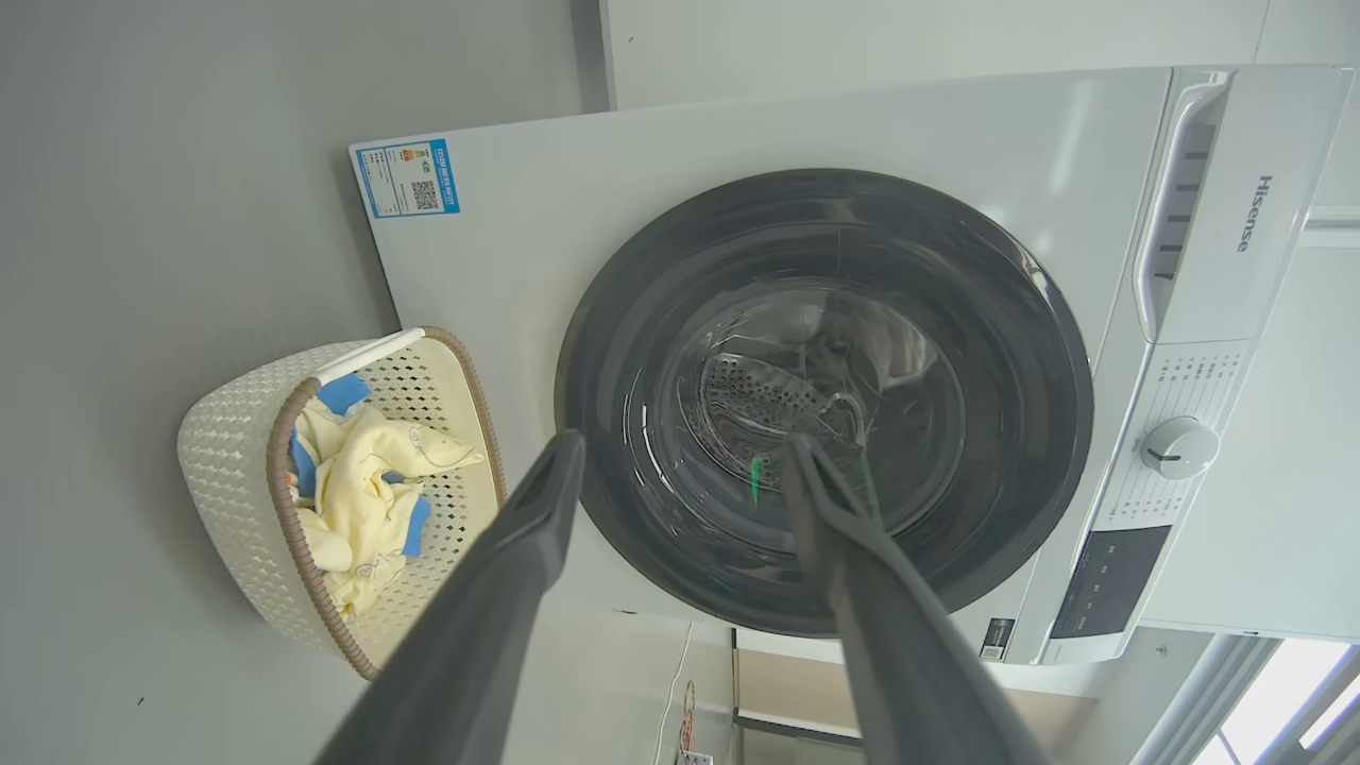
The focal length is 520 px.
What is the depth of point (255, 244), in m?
0.465
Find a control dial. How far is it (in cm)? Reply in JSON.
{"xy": [1179, 447], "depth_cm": 44.8}
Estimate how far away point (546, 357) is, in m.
0.540
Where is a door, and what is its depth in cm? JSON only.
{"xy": [659, 275], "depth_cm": 45.0}
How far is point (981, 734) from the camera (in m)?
0.058
